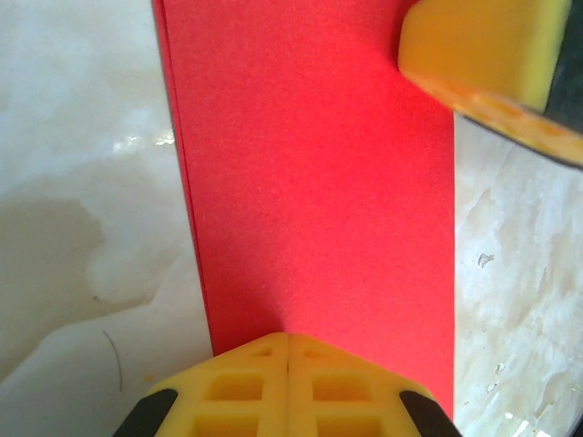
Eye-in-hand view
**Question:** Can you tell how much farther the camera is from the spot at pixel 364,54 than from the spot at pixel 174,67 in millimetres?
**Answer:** approx. 26mm

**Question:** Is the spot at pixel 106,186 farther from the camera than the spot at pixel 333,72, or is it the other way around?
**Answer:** the spot at pixel 333,72

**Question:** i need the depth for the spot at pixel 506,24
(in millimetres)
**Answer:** approx. 66mm

